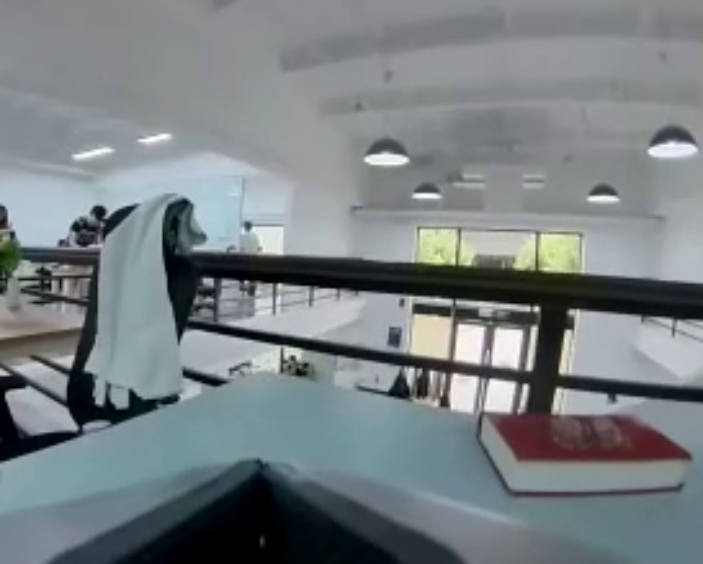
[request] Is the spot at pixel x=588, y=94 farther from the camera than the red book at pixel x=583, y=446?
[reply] yes
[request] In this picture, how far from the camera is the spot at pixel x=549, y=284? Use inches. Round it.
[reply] 32 inches
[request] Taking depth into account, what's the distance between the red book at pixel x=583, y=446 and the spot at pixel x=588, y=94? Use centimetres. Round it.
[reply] 566 centimetres
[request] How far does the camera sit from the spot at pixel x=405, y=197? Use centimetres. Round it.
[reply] 658 centimetres
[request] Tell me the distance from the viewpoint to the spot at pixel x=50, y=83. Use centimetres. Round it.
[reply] 207 centimetres
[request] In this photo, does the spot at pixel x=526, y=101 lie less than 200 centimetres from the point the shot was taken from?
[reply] no
